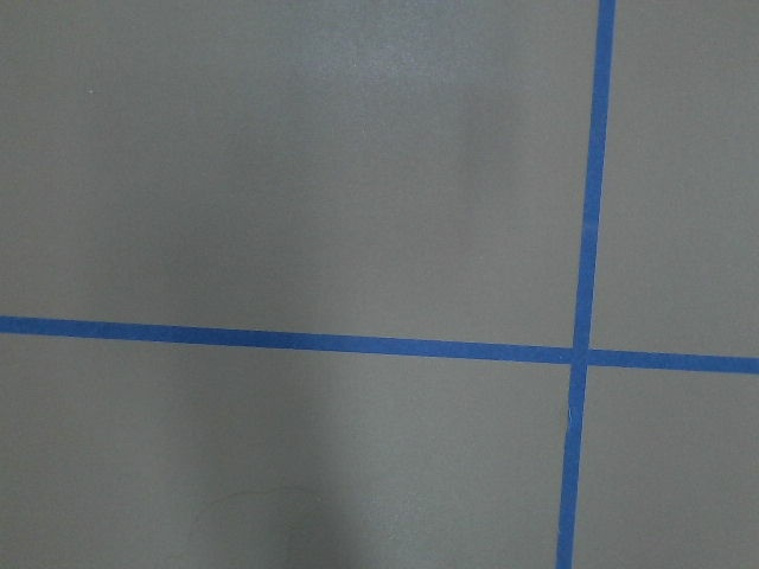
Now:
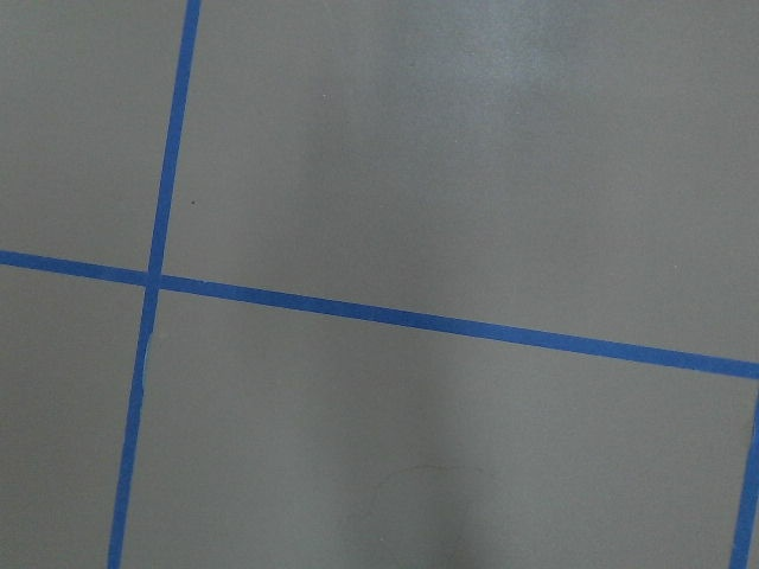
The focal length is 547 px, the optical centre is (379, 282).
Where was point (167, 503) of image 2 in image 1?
out of view
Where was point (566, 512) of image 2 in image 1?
[393, 522]
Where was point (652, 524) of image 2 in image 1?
[480, 522]
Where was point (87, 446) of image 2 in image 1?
out of view
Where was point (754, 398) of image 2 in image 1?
[567, 383]
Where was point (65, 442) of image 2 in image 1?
out of view
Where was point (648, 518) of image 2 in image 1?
[475, 516]
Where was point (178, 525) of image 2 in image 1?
out of view
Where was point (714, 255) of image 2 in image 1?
[517, 242]
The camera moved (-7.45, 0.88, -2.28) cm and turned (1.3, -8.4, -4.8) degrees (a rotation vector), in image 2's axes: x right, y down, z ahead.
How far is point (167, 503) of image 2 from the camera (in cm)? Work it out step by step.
Same point in image 1: out of view, so can't triangulate
Estimated depth ≈ 37.8 cm
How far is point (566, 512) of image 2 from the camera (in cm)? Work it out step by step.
Same point in image 1: (393, 522)
Lens distortion: small
With the camera's turn undone = (393, 522) rotated by (-1.3, 8.4, 4.8) degrees = (453, 544)
Shift in x = 453 - 566 = -113 px
Pixels from centre = 453 - 379 = 74 px
Depth = (focal length × move right - pixels from centre × move ahead) / shift = (547 × (-7.45) - 74 × (-2.28)) / (-113) = (-4075.15 - (-168.72)) / (-113) = -3906.43 / (-113) = 34.6 cm
